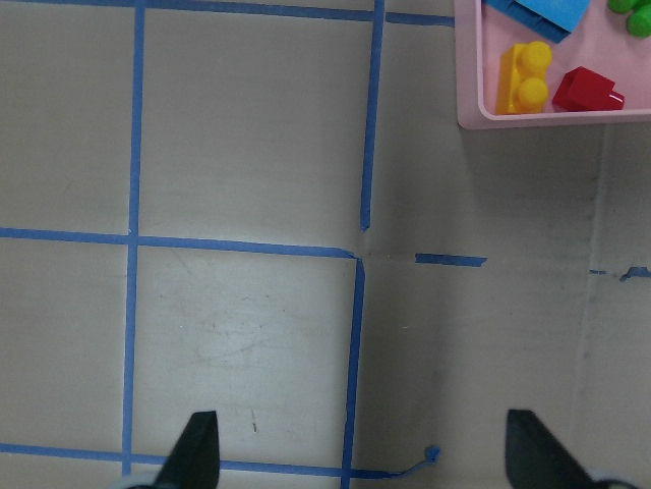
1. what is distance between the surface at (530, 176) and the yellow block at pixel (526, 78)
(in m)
0.101 m
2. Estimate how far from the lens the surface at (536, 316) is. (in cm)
49.8 cm
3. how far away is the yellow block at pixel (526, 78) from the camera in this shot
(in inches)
17.0 in
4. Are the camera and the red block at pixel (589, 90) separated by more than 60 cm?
No
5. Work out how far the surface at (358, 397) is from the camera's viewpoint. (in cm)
51.0 cm
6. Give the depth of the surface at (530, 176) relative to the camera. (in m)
0.485 m
